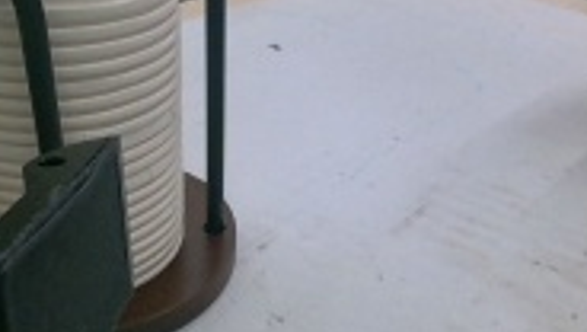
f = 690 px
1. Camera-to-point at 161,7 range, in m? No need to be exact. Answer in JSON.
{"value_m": 0.20}
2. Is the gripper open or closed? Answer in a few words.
Can't tell from this view.
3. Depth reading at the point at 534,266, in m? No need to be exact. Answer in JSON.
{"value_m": 0.28}
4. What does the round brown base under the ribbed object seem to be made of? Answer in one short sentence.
It looks like it's made of dark wood.
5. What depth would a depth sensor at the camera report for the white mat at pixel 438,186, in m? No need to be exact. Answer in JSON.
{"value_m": 0.33}
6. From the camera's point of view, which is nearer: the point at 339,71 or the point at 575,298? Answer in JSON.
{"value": "point at 575,298"}
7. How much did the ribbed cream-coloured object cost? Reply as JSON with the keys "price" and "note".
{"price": null, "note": "The photo doesn't show what it cost, so I can't tell."}
